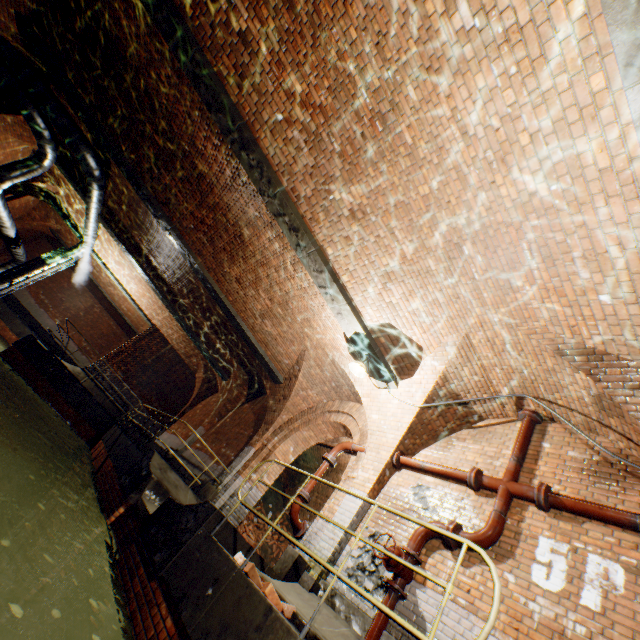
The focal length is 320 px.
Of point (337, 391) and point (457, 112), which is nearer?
point (457, 112)

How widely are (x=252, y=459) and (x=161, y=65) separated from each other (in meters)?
10.1

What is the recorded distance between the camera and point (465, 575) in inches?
174

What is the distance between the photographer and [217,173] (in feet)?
24.3

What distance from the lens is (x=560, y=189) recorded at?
3605mm

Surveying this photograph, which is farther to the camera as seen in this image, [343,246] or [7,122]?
[7,122]

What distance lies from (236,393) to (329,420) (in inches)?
251

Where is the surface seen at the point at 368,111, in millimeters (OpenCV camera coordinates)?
(694, -2983, 4578)

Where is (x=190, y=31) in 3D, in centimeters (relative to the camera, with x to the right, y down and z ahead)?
(-212, -472, 523)

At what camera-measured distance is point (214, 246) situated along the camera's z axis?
9250mm

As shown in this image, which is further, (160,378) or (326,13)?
(160,378)

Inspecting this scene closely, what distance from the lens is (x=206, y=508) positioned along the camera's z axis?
492 cm

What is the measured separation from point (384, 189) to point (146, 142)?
6961 mm

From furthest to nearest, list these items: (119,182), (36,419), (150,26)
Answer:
1. (36,419)
2. (119,182)
3. (150,26)

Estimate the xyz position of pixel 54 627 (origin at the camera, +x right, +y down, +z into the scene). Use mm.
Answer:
(-3824, 4429, 4609)

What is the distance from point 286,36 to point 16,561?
39.3 feet

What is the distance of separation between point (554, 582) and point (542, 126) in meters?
5.28

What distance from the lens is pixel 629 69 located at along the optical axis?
2641mm

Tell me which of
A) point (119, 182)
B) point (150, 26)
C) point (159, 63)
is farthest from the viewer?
point (119, 182)

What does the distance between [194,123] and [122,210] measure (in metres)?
7.13

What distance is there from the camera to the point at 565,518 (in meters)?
4.37

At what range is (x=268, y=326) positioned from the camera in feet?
32.9

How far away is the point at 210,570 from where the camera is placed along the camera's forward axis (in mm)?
3834
